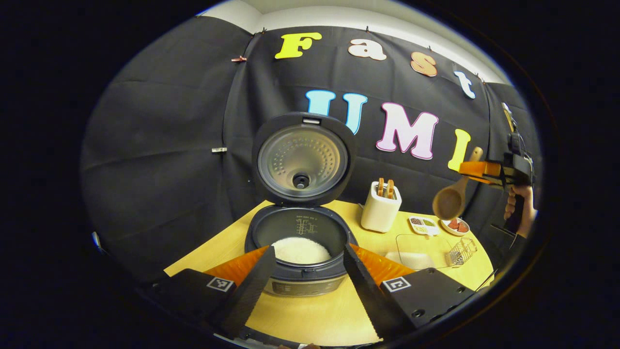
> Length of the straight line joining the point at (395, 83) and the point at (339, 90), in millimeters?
Close to 328 millimeters.
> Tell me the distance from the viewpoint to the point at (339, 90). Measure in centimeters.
69.8 centimeters, roughly.
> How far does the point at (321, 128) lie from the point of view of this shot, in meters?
About 0.281 meters from the camera.
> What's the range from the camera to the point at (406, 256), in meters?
I'd estimate 0.350 meters.
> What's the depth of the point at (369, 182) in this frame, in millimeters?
It's roughly 784 millimeters from the lens.
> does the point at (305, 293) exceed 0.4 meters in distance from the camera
Nope
